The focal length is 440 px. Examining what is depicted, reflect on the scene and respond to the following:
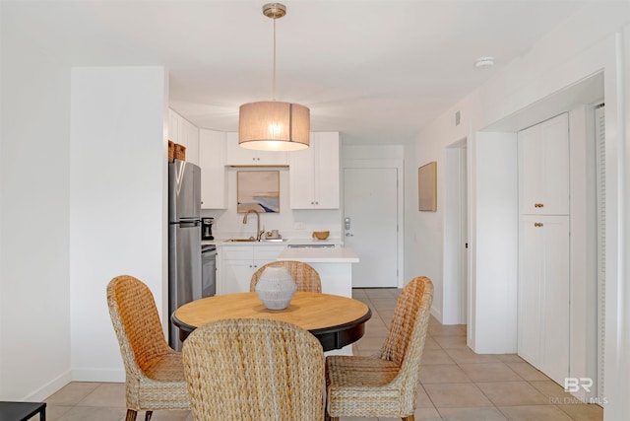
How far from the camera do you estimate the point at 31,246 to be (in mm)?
2795

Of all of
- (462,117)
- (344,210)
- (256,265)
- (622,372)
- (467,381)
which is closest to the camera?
(622,372)

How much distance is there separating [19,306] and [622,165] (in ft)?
11.1

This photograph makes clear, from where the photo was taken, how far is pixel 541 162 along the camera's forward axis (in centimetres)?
333

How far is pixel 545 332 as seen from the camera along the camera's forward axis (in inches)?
129

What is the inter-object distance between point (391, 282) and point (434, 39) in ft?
15.4

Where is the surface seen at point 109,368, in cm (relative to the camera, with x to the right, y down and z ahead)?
(-150, 115, 320)

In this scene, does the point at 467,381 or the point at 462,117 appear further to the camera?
the point at 462,117

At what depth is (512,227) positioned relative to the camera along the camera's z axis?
3723mm

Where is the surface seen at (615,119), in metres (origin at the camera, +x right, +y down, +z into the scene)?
(1.39, -0.42, 2.02)

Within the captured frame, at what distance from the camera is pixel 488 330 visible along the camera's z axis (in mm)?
3770

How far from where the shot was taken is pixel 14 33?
8.56ft

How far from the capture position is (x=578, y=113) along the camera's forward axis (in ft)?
9.35

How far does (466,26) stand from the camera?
2.51m

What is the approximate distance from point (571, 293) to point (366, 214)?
4.07 m

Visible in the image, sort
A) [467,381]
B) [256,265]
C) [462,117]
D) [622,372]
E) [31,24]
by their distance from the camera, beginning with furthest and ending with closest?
[256,265] → [462,117] → [467,381] → [31,24] → [622,372]

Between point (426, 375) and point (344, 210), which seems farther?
point (344, 210)

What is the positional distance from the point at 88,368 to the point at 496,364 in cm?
315

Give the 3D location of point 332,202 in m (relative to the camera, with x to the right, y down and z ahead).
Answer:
(0.22, -0.10, 5.64)

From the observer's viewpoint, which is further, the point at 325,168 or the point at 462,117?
the point at 325,168

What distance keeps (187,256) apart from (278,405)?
2523 millimetres

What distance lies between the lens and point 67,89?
319cm

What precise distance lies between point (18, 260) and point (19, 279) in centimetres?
12
